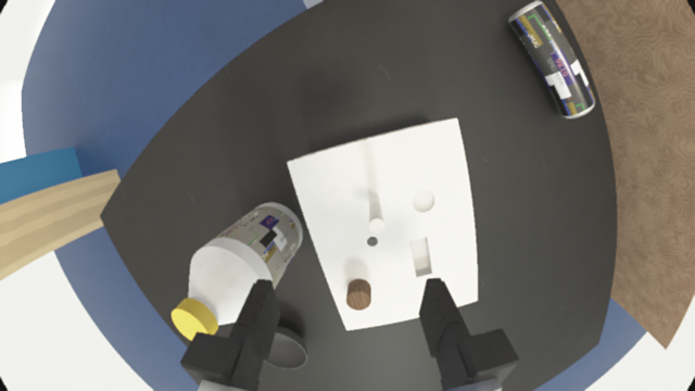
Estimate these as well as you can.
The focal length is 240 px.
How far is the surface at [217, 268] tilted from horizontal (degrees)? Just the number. 57
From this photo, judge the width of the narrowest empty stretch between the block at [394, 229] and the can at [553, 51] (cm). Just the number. 15.1
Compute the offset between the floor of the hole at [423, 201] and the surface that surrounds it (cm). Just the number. 0.4
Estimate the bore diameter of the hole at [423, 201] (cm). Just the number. 1.8
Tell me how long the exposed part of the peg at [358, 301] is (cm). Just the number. 1.8
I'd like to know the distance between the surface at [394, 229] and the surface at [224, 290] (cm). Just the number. 13.2
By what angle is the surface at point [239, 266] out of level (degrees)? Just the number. 58
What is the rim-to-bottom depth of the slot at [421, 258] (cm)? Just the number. 1.1
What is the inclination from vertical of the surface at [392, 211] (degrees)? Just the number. 90
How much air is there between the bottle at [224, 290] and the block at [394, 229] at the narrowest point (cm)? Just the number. 3.4
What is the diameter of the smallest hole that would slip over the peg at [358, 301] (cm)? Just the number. 2.0
